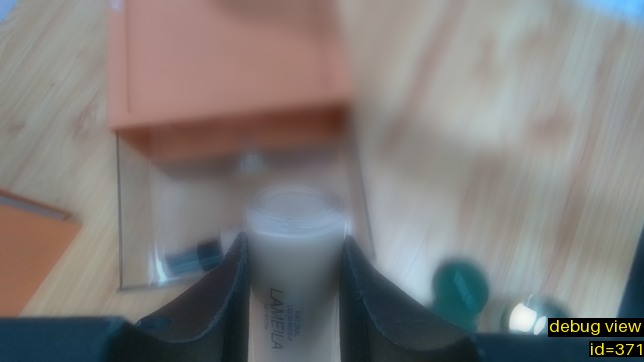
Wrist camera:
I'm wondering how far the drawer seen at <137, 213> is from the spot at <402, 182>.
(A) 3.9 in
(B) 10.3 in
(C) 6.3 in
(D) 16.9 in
B
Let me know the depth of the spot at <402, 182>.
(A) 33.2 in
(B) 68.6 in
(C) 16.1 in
C
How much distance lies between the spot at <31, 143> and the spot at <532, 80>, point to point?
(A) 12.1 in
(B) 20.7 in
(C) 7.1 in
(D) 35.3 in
B
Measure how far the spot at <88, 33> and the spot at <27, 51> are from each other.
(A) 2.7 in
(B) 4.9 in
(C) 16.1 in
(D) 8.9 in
A
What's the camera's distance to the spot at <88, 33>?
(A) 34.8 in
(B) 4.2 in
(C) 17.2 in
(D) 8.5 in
C
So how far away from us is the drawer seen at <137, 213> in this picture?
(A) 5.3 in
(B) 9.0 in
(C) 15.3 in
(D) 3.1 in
C
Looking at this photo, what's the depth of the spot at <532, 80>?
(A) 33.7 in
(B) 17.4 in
B
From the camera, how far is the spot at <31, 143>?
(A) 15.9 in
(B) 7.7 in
A
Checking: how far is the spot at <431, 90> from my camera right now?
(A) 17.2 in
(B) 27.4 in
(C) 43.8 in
A
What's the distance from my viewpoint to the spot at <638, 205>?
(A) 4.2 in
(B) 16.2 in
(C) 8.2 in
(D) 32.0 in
B
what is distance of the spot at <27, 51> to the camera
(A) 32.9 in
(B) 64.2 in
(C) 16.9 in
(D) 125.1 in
C
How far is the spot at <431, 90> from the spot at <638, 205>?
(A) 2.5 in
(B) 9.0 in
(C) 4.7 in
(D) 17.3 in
B
